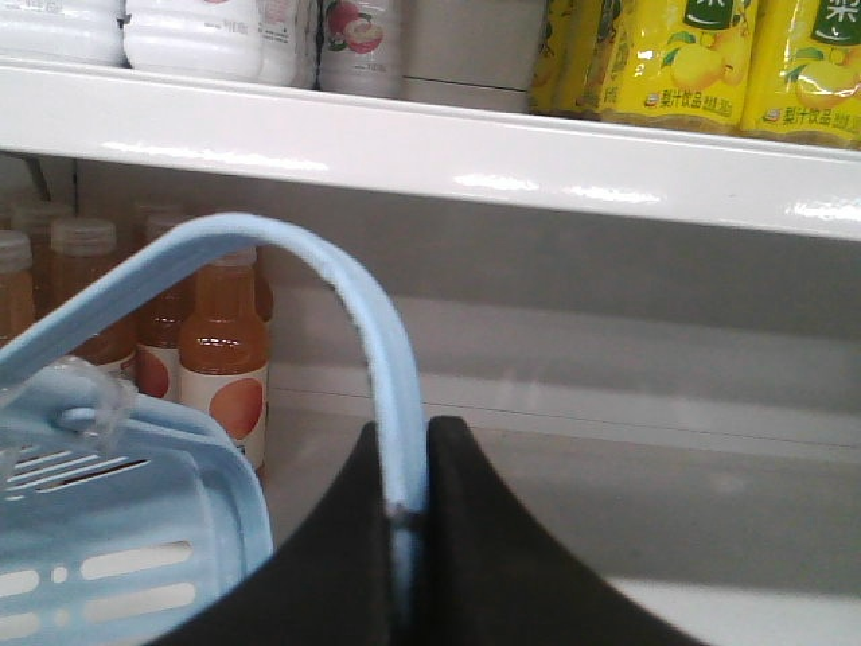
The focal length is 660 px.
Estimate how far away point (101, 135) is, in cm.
23.2
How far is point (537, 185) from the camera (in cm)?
24.1
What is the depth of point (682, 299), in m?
0.62
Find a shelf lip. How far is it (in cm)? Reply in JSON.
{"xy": [63, 111], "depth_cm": 23.0}
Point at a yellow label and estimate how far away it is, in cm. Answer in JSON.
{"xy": [680, 61], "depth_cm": 32.9}
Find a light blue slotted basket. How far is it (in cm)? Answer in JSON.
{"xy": [124, 537], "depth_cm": 25.2}
